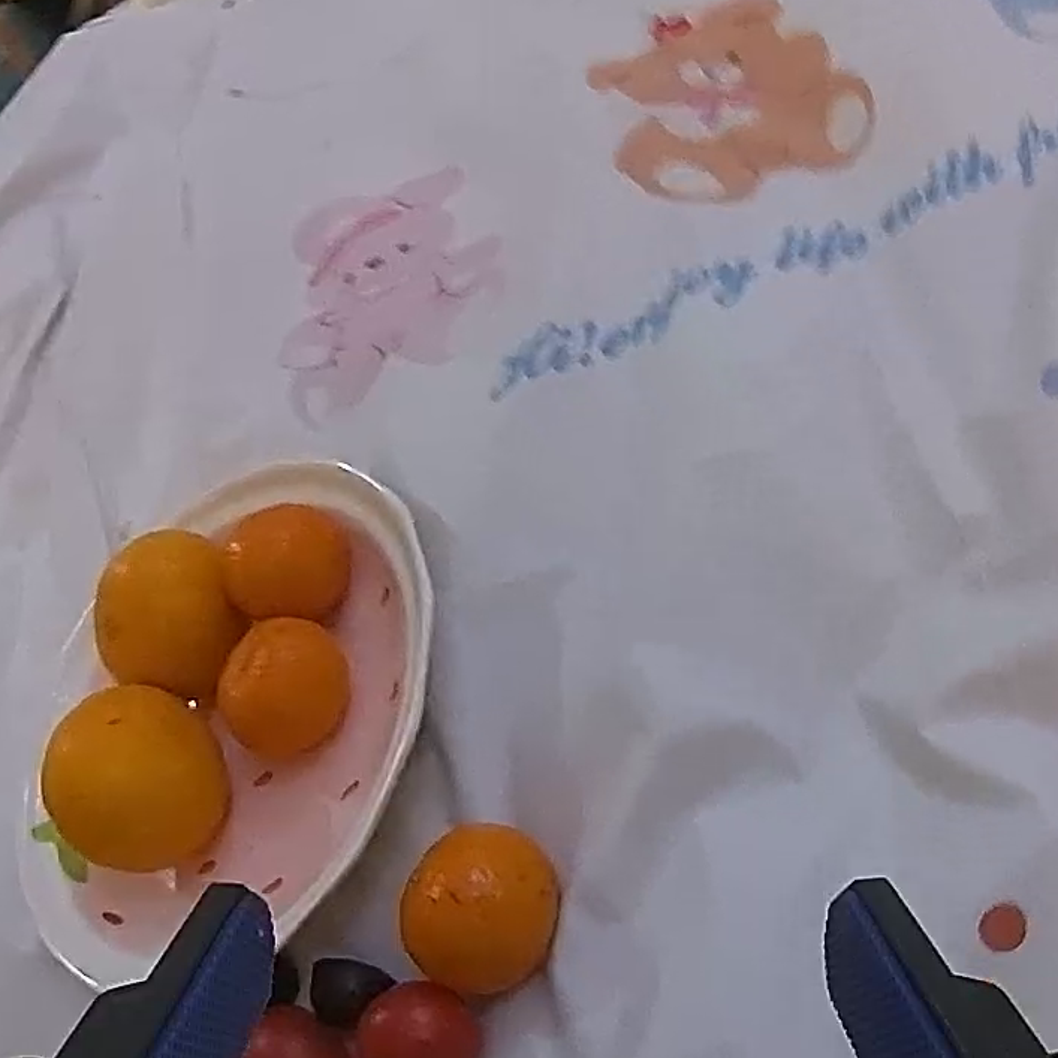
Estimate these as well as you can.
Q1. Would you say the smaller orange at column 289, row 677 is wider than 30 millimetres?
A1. yes

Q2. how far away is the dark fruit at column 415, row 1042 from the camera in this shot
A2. From the lens, the dark fruit at column 415, row 1042 is about 215 millimetres away.

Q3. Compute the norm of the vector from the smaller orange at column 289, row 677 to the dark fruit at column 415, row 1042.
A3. The straight-line distance between the smaller orange at column 289, row 677 and the dark fruit at column 415, row 1042 is 117 millimetres.

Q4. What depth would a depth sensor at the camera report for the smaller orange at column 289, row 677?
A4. The scene depth at the smaller orange at column 289, row 677 is 274 millimetres.

